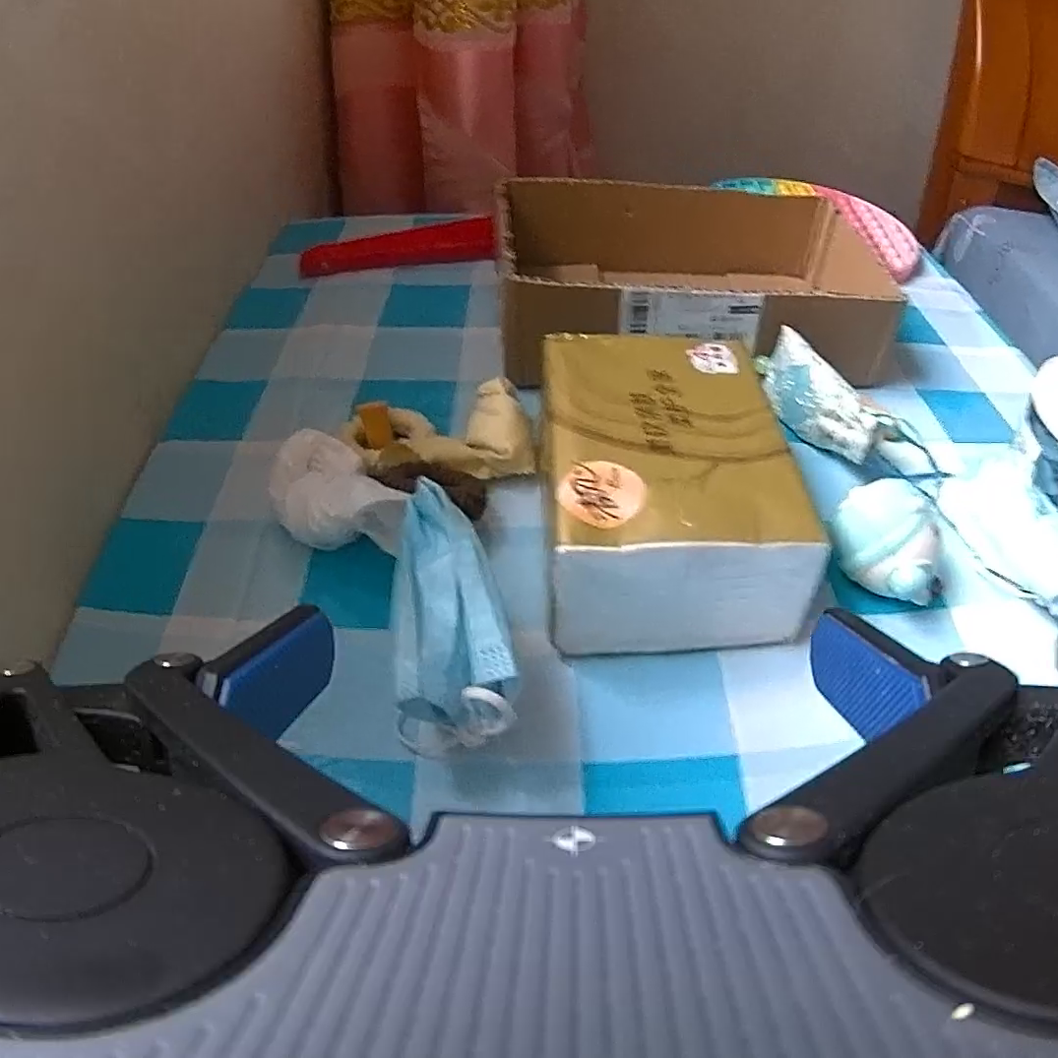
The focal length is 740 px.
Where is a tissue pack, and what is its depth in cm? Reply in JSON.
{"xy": [688, 535], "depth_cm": 23.9}
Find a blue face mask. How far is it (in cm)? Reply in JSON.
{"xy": [447, 615], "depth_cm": 22.6}
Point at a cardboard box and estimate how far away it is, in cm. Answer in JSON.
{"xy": [590, 256], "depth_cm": 48.7}
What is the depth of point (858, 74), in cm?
111.8
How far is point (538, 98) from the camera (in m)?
0.680
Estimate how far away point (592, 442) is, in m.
0.271
